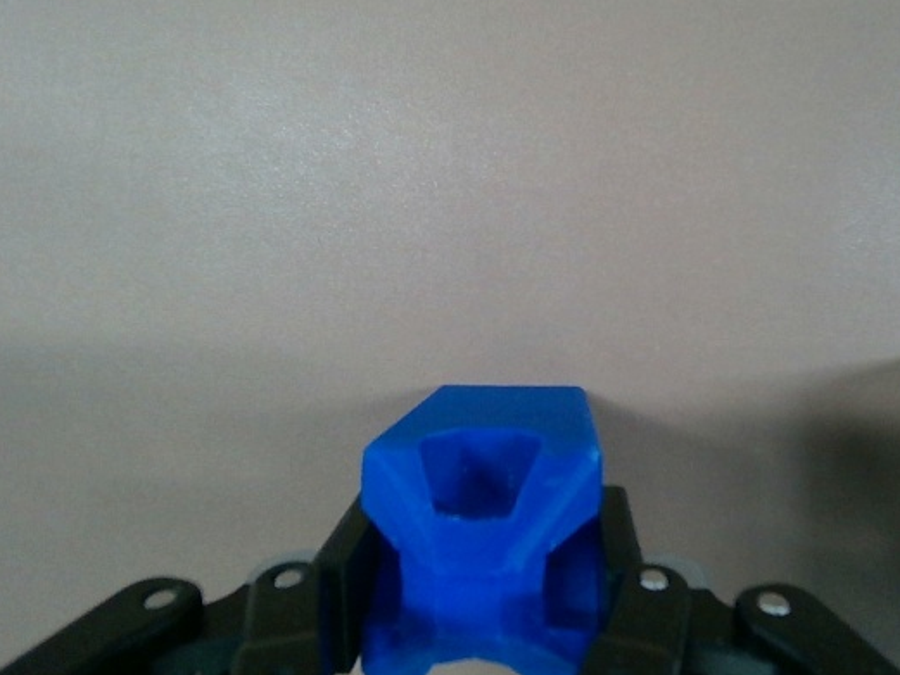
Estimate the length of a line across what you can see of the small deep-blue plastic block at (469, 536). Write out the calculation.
Actual span ≈ 4.2 cm
Endpoints: (382, 536), (598, 536)
Span in the image = 598 − 382 = 216 px
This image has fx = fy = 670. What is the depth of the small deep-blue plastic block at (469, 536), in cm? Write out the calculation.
Depth = focal length × actual span / span in the image = 670 × 4.2 / 216 = 13.0 cm
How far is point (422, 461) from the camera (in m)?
0.130
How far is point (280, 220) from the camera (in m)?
0.206
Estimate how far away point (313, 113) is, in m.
0.207
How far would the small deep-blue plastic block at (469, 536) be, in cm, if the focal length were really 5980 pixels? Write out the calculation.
Depth = focal length × actual span / span in the image = 5980 × 4.2 / 216 = 116.3 cm
